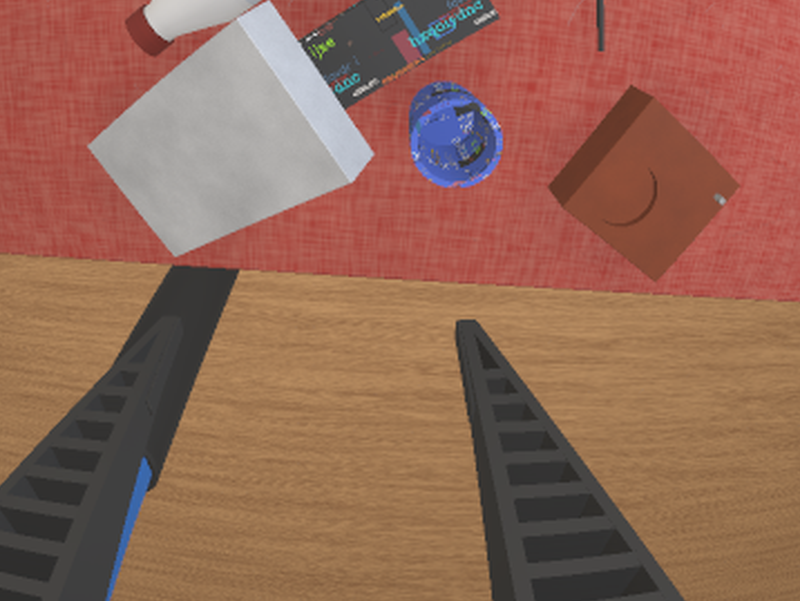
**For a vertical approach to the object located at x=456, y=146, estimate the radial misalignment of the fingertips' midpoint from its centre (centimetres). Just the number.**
5.9

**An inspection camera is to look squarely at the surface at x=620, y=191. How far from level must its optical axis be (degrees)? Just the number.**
90

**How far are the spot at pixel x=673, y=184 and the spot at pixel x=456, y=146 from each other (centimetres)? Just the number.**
14.3

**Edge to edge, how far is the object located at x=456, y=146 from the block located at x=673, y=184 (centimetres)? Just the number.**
6.3

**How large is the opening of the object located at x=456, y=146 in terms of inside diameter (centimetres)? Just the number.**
4.2

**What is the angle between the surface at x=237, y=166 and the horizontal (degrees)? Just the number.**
27

